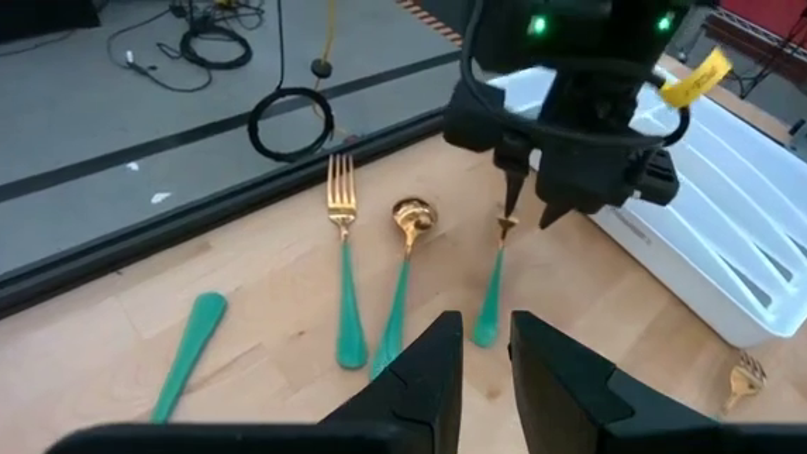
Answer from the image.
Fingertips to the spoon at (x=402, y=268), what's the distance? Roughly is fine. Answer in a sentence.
The gap from the gripper tips to the spoon at (x=402, y=268) is around 286 mm.

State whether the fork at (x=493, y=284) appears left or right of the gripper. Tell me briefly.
The fork at (x=493, y=284) lies to the gripper's right.

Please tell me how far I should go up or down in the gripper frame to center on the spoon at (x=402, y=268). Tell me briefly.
Move 86 mm down.

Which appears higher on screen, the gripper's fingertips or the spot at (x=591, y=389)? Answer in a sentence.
The gripper's fingertips are higher in the 2D image.

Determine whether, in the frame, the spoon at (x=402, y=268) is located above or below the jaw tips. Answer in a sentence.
In the frame, the spoon at (x=402, y=268) is above the jaw tips.

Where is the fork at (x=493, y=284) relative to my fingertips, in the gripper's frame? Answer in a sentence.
It's 32 mm right, 103 mm down and 275 mm forward in the gripper's frame.

